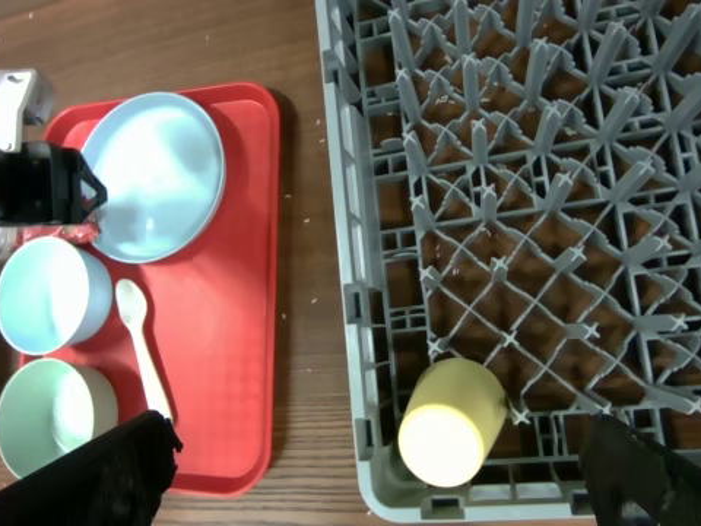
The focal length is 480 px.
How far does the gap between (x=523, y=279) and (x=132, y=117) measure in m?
0.45

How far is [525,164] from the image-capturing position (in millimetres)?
409

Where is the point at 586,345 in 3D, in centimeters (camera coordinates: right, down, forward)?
(19.5, 6.8, 38.1)

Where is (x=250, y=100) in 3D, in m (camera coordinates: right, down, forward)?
(-0.105, -0.173, 0.507)

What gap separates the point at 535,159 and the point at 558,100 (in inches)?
2.10

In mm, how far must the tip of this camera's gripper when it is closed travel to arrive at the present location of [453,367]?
282

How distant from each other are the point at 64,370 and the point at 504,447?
0.43 metres

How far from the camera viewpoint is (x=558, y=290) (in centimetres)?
39.5

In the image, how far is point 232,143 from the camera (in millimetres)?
507

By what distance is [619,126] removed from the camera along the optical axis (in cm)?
37.0

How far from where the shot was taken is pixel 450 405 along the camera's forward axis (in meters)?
0.31

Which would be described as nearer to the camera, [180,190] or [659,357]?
[659,357]

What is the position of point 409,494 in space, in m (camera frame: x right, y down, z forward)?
(0.043, 0.167, 0.339)

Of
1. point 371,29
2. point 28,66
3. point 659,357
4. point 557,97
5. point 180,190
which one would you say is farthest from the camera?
point 28,66

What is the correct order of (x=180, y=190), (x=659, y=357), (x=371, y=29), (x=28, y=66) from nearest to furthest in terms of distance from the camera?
(x=659, y=357) < (x=371, y=29) < (x=180, y=190) < (x=28, y=66)

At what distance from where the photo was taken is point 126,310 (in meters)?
0.50

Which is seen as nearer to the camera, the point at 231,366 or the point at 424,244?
the point at 424,244

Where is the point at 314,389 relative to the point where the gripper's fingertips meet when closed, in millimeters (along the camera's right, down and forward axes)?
(-38, 84, 354)

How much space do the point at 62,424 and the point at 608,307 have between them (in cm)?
55.5

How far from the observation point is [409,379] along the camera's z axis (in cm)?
41.7

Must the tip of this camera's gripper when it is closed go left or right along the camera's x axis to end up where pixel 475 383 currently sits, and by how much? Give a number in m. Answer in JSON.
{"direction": "right", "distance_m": 0.088}

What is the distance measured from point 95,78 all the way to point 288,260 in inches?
13.47

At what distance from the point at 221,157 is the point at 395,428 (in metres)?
0.32

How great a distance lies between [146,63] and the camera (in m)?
0.56

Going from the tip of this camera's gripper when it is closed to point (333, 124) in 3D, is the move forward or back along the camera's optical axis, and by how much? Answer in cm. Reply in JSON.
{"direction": "forward", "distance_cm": 27.5}

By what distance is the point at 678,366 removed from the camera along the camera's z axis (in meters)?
0.35

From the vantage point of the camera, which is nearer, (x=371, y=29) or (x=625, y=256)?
(x=625, y=256)
